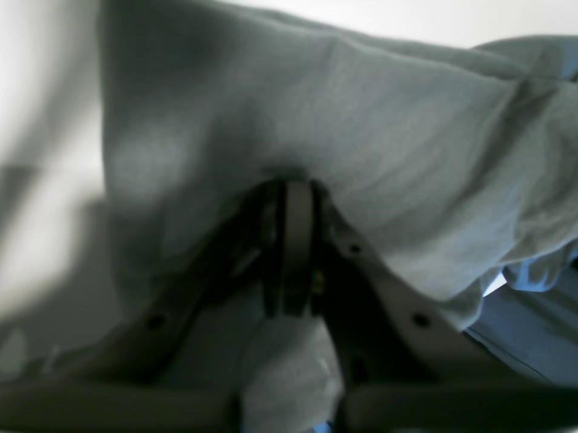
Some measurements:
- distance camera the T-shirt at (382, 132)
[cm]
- It's 11.7 cm away.
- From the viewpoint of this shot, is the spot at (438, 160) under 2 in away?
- No.
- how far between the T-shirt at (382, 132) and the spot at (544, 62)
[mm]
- 88 mm
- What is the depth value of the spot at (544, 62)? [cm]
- Estimated at 13.9 cm.
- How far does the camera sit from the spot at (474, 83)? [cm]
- I'd say 12.7 cm.
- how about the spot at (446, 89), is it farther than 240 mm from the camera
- No.
